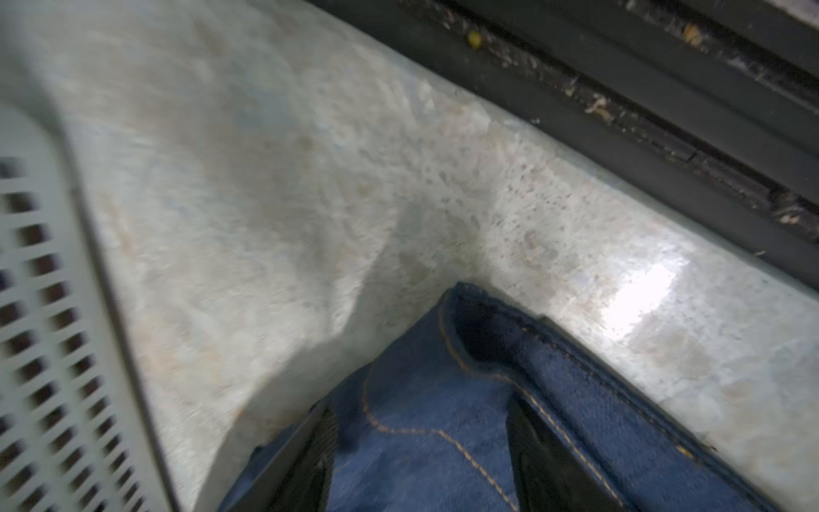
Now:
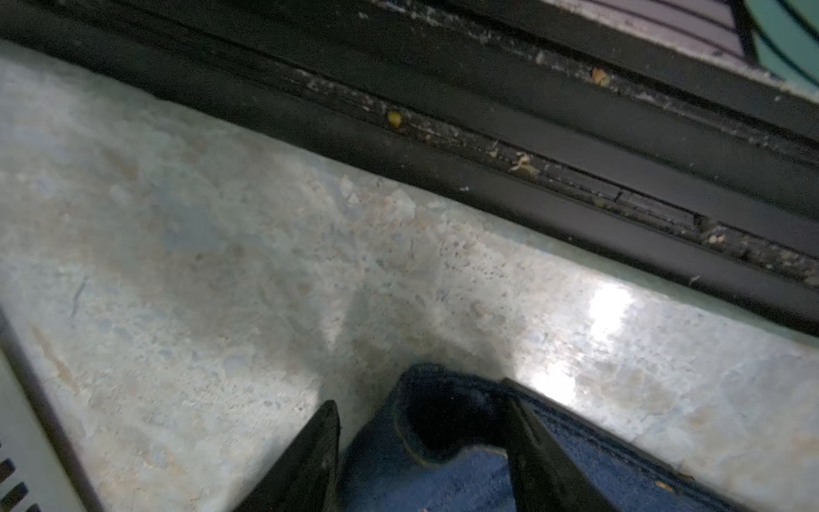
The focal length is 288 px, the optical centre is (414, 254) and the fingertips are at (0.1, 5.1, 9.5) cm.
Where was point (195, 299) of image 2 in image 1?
[257, 188]
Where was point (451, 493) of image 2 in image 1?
[469, 422]
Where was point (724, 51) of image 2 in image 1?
out of view
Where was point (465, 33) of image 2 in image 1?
out of view
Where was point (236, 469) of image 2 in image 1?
[267, 365]
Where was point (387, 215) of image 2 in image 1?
[459, 126]
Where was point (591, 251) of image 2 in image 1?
[659, 199]
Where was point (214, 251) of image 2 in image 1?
[283, 141]
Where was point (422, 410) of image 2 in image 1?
[463, 324]
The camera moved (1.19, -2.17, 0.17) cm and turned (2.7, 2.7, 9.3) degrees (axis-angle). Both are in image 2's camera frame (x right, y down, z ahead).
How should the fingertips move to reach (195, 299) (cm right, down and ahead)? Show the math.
Same point in image 1: (257, 188)
Lens distortion: small, but non-square pixels can throw off triangulation
Depth ≈ 9.8 cm
Right of the camera = (x - centre x) · depth / focal length = (195 - 414) · 9.8 / 288 = -7.5 cm
Down from the camera = (y - centre y) · depth / focal length = (299 - 254) · 9.8 / 288 = 1.5 cm
Offset = (right, down, depth) - fingertips = (-7.5, 1.5, 9.8) - (0.1, 5.1, 9.5) = (-7.6, -3.6, 0.3) cm
Would the fingertips close on that exact spot? no
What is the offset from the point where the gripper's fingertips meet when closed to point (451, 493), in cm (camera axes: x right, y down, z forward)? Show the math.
Same point in image 1: (469, 422)
Lens distortion: small
Without the rotation = (469, 422) rotated by (-2.7, -2.7, -9.3) degrees = (484, 428)
Shift in y = 428 - 493 = -65 px
Pixels from centre = 428 - 254 = 174 px
Depth = (focal length · move down - pixels from centre · move ahead) / shift = (288 · (-2.17) - 174 · 0.17) / (-65) = (-624.96 - 29.58) / (-65) = -654.54 / (-65) = 10.1 cm
Right of the camera ≈ 1.3 cm
Down from the camera ≈ 7.9 cm
Offset = (right, down, depth) - fingertips = (1.3, 7.9, 10.1) - (0.1, 5.1, 9.5) = (1.2, 2.8, 0.6) cm
Would the fingertips close on that exact spot? no
